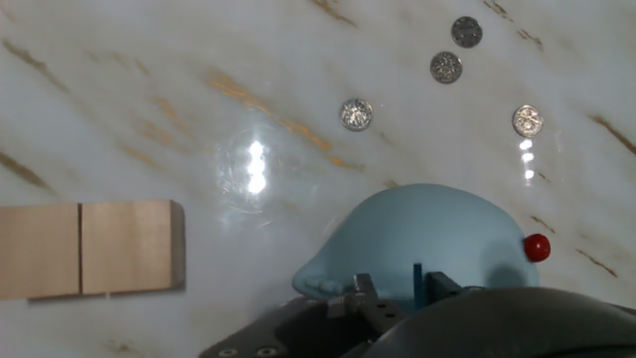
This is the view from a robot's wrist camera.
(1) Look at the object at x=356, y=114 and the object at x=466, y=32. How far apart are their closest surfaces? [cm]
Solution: 8.6
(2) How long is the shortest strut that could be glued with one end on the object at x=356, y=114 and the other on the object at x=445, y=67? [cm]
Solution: 5.5
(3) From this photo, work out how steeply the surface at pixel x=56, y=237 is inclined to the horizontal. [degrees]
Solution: 1
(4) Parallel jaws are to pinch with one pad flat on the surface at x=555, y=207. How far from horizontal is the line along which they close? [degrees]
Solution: 90
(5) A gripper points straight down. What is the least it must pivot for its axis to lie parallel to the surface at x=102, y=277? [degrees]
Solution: 89
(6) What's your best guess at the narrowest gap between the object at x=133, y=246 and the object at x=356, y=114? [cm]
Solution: 12.5
